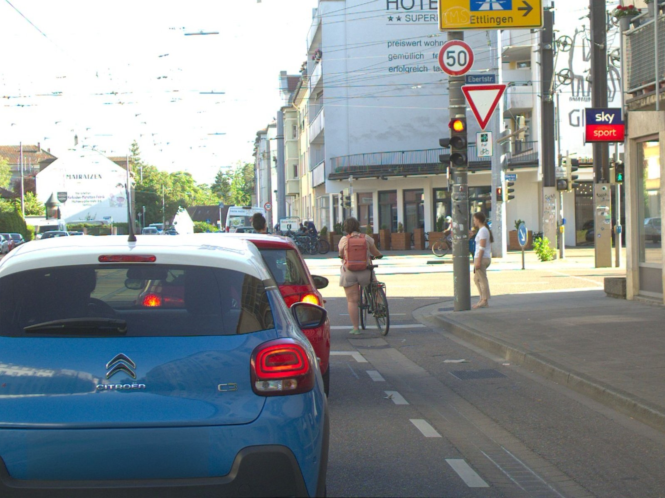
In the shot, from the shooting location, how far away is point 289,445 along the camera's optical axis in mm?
5667

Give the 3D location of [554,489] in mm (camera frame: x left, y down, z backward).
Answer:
(-1318, 1417, -8458)

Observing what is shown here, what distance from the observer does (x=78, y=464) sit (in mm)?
5556

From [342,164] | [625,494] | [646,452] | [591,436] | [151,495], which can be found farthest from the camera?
[342,164]

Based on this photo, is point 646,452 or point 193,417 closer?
point 193,417

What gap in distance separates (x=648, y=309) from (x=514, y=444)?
11.4m

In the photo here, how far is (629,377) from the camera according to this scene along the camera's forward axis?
1284 cm

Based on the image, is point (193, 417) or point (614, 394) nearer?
point (193, 417)

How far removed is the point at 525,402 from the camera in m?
12.2

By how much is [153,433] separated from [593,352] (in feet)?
33.4

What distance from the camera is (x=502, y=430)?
10.8 metres

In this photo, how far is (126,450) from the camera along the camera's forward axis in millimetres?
5491

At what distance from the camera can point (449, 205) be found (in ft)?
231

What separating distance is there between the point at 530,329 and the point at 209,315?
42.2 ft

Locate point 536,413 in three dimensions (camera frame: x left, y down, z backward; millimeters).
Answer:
(-1656, 1327, -11586)

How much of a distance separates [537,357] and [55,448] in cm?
1004

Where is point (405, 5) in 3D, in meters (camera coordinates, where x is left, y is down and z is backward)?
(-3.78, -12.58, -73.89)

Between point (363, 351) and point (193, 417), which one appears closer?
point (193, 417)

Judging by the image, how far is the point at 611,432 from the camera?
10.5m

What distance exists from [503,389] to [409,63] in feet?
202

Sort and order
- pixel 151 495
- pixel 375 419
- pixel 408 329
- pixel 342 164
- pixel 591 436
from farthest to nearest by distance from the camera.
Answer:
pixel 342 164 → pixel 408 329 → pixel 375 419 → pixel 591 436 → pixel 151 495

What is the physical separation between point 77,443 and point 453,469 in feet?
13.3

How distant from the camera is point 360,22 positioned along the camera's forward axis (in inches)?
2902
